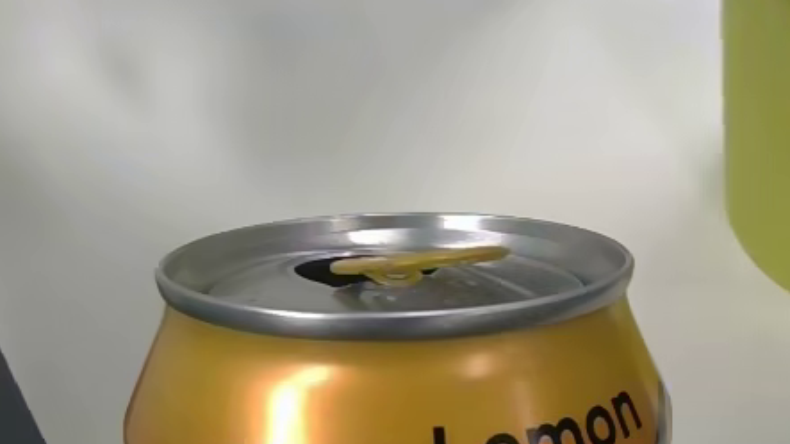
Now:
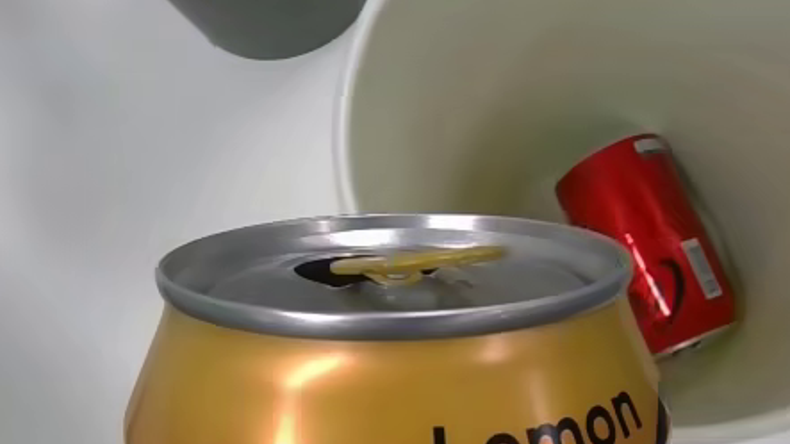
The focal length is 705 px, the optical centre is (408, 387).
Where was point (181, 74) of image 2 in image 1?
[395, 5]
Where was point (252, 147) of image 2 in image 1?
[469, 67]
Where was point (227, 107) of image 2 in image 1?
[443, 32]
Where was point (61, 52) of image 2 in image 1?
out of view
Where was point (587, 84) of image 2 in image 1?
out of view
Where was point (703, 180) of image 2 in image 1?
out of view
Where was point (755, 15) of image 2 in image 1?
out of view
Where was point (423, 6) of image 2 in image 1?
out of view
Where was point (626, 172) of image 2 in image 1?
out of view
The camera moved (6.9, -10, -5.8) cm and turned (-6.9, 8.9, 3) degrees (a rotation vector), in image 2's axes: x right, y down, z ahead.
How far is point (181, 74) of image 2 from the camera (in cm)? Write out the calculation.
In image 1: (395, 5)
Lens distortion: small
Corrected for the turn = (395, 5) rotated by (6.9, -8.9, -3) degrees = (254, -117)
Shift in y = -117 - 74 = -191 px
Pixels from centre = -117 - 387 = -504 px
Depth = (focal length · move down - pixels from centre · move ahead) / shift = (705 · (-10) - (-504) · (-5.8)) / (-191) = (-7050 - 2923.2) / (-191) = -9973.2 / (-191) = 52.2 cm
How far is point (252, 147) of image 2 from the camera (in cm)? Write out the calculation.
In image 1: (469, 67)
Lens distortion: small
Corrected for the turn = (469, 67) rotated by (6.9, -8.9, -3) degrees = (339, -42)
Shift in y = -42 - 147 = -189 px
Pixels from centre = -42 - 387 = -429 px
Depth = (focal length · move down - pixels from centre · move ahead) / shift = (705 · (-10) - (-429) · (-5.8)) / (-189) = (-7050 - 2488.2) / (-189) = -9538.2 / (-189) = 50.5 cm
